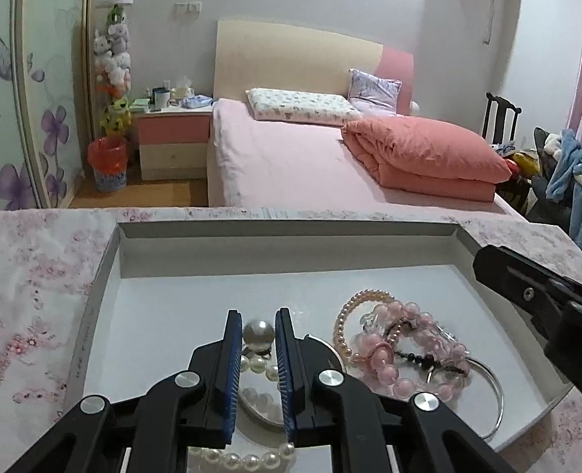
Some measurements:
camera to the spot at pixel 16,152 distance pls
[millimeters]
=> Around 900mm.
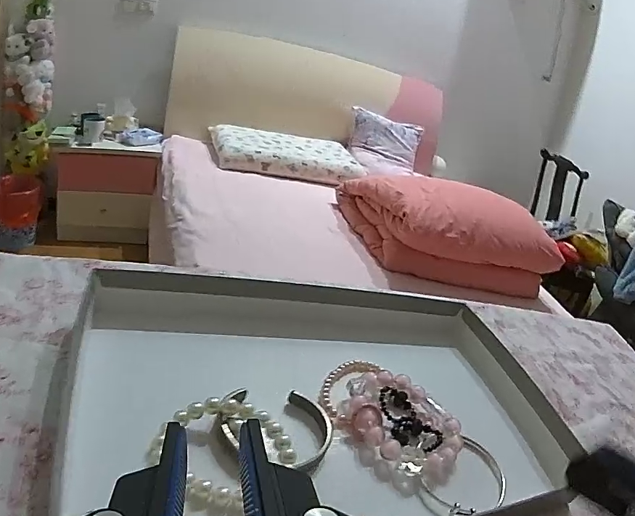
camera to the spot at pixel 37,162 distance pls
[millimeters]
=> Around 1671mm.
